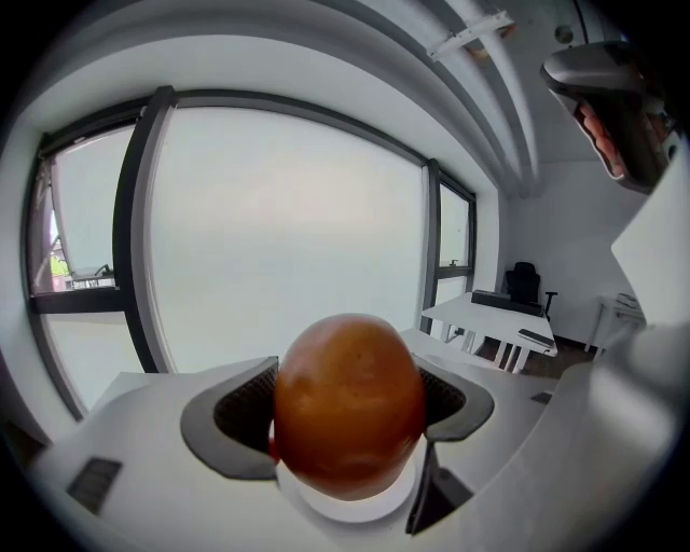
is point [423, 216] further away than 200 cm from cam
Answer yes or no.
No.
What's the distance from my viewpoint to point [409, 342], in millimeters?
480 mm.
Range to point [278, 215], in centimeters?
63.2 cm.
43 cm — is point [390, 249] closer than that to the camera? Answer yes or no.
No.
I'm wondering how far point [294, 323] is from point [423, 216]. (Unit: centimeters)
111.2 cm.
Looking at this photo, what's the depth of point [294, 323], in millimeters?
739 mm.
